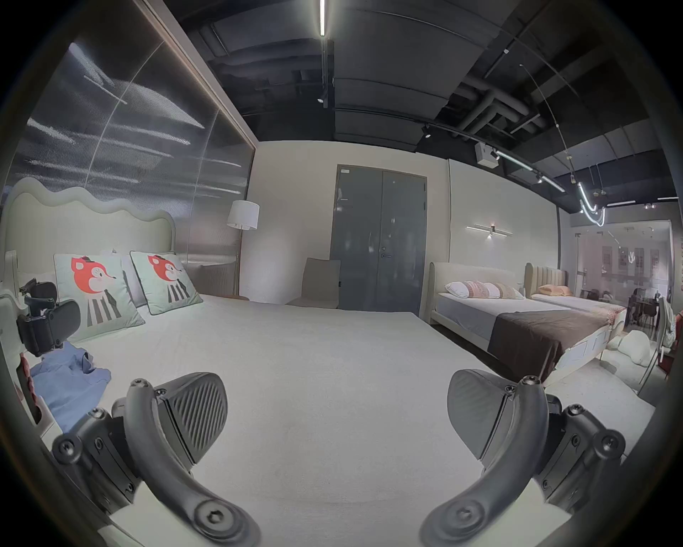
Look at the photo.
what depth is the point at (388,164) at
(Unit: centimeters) 284.8 cm, roughly.
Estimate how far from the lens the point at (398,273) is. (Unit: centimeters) The camera is 297.1 cm from the point at (398,273).
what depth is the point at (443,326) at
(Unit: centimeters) About 253.5 cm from the camera.
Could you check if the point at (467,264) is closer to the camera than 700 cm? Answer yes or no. Yes
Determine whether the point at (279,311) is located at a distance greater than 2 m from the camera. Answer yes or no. No
